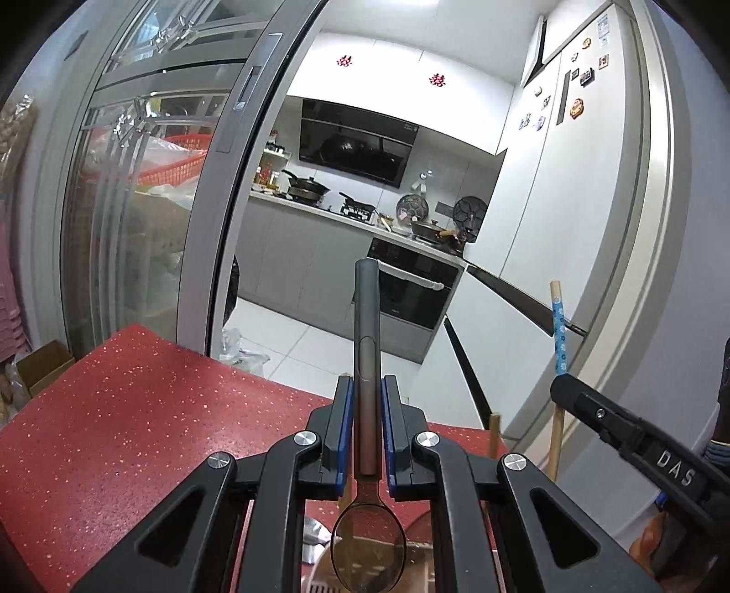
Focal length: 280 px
**Question:** Not the pixel distance, the real one: how far is point 380,186 from the red tabletop @ 136,410?
Options: 1.3 meters | 2.1 meters
**Answer:** 2.1 meters

**Question:** Determine the distance from point 460,145 to point 217,212.
Options: 2.1 meters | 1.3 meters | 0.8 meters
**Answer:** 2.1 meters

**Question:** What is the distance between the camera and point 217,212?
Options: 0.5 meters | 0.8 meters | 0.4 meters
**Answer:** 0.4 meters

**Question:** Point 460,145 closer than 4.5 meters to the lens?
Options: Yes | No
**Answer:** Yes

**Question:** Less than 0.1 meters from the camera: is that where the red tabletop @ 136,410 is?
Options: No | Yes
**Answer:** No

